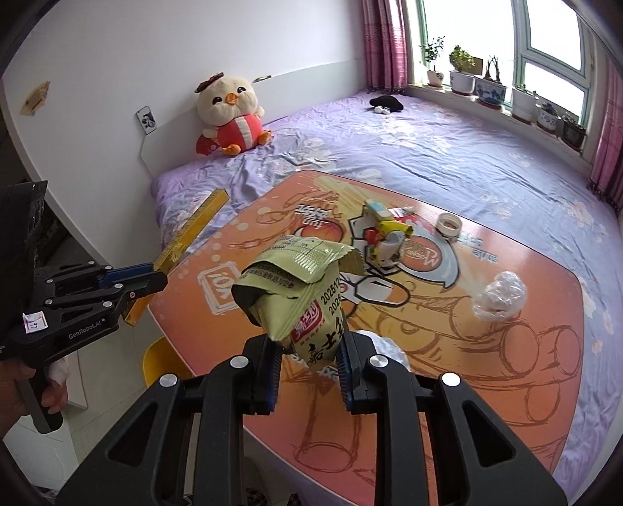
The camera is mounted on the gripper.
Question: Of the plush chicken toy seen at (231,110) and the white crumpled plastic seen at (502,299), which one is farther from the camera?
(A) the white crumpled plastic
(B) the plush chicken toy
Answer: (B) the plush chicken toy

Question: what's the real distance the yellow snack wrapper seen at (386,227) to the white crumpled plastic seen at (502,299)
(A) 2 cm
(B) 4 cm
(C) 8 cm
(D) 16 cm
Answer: (D) 16 cm

